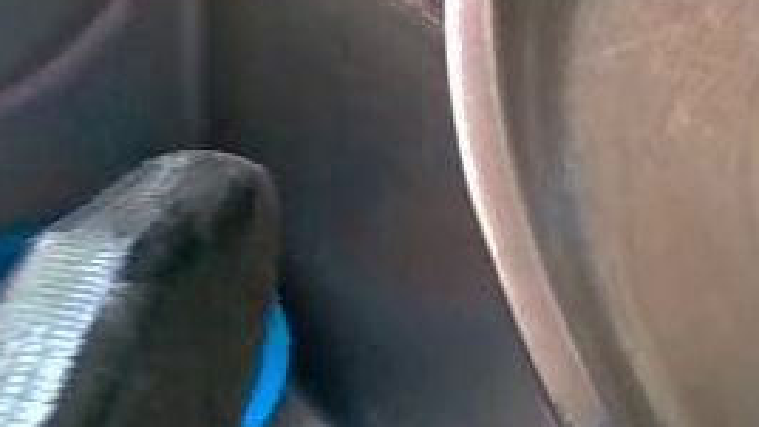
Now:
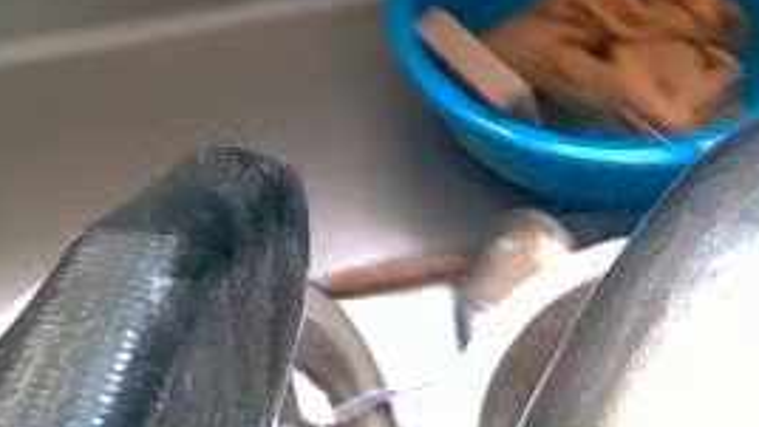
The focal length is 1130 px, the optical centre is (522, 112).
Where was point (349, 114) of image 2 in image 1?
out of view
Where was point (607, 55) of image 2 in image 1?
hidden
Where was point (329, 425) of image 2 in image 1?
out of view
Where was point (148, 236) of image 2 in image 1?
on the gripper
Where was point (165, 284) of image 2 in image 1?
on the gripper
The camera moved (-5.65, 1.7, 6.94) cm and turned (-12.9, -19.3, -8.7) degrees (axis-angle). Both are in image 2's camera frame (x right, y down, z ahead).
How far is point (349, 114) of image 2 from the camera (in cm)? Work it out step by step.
In image 1: out of view, so can't triangulate
Depth: about 43.3 cm
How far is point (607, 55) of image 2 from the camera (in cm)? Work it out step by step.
In image 1: hidden, so can't triangulate
Depth: about 43.0 cm
